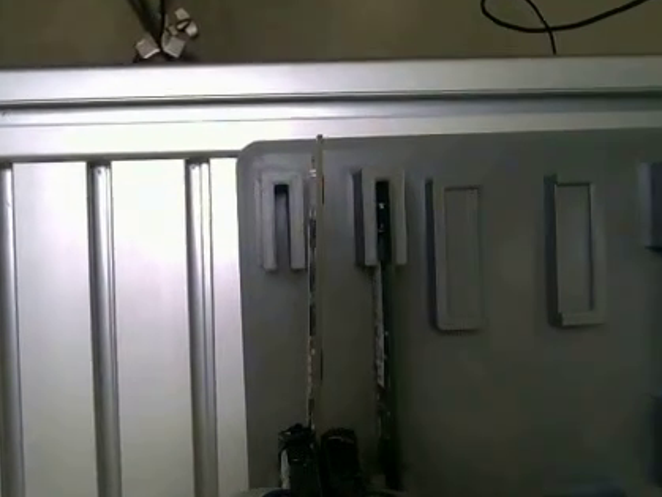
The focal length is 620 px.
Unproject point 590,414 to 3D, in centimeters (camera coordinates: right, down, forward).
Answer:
(10.0, 6.5, 25.1)

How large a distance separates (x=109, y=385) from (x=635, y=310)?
209mm

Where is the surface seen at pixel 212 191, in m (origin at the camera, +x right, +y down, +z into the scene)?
(-0.047, -0.023, 0.245)

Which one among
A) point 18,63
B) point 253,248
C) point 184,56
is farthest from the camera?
point 18,63

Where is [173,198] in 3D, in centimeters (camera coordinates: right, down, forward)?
(-6.3, -2.0, 24.4)

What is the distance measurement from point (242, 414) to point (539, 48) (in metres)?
1.088

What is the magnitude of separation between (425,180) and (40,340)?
16.4cm

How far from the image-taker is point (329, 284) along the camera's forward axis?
0.237m

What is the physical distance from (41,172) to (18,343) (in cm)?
6.9

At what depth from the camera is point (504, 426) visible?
247 mm

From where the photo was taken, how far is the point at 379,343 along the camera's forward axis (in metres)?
0.234

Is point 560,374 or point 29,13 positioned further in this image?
point 29,13

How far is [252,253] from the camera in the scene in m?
0.235

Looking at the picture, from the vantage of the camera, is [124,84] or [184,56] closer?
[124,84]

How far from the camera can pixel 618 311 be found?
25.2 cm

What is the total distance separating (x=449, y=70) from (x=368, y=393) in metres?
0.131

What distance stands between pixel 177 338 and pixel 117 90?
101 millimetres

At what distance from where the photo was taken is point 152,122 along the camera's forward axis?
9.57 inches

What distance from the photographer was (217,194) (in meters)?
0.245

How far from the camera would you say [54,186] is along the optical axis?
0.239 metres

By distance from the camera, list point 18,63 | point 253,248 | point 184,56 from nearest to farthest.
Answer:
point 253,248 → point 184,56 → point 18,63

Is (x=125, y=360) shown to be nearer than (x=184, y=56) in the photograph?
Yes

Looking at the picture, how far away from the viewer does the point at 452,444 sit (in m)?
0.244
